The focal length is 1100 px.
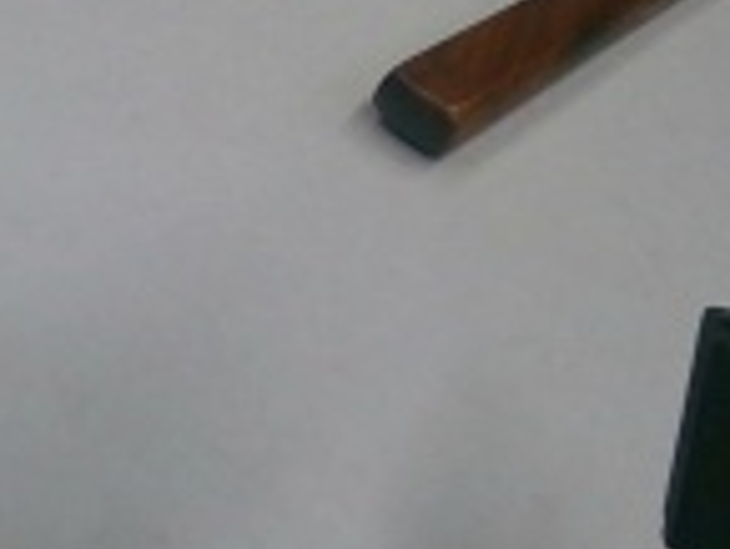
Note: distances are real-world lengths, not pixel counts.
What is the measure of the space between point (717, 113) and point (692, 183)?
2.1 cm

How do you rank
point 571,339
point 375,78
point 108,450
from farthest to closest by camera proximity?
1. point 375,78
2. point 571,339
3. point 108,450

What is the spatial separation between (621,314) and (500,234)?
2.2cm

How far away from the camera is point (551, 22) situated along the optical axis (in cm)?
20.6

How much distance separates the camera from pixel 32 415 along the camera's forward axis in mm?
142

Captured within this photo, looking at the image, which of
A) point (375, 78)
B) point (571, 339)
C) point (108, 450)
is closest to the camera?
point (108, 450)

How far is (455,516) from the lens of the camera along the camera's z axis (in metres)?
0.147

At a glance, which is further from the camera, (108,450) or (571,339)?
(571,339)

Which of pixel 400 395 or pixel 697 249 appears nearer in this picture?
pixel 400 395

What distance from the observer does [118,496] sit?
5.40 inches

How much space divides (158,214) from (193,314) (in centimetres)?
2.0

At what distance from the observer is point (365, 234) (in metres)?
0.176

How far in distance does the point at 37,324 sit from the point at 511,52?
96 mm

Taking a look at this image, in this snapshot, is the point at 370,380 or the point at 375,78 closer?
the point at 370,380

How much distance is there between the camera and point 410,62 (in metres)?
0.190

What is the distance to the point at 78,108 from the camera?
181mm

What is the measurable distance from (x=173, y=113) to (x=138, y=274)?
0.120 feet

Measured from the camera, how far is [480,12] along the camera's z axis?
22.0cm

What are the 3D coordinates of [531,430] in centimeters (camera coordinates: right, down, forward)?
(2.2, 2.2, 15.9)

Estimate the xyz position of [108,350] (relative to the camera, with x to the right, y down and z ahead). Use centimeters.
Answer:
(-3.6, 1.1, 15.1)

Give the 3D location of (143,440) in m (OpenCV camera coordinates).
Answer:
(-0.030, 0.022, 0.143)

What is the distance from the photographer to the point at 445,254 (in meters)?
0.177
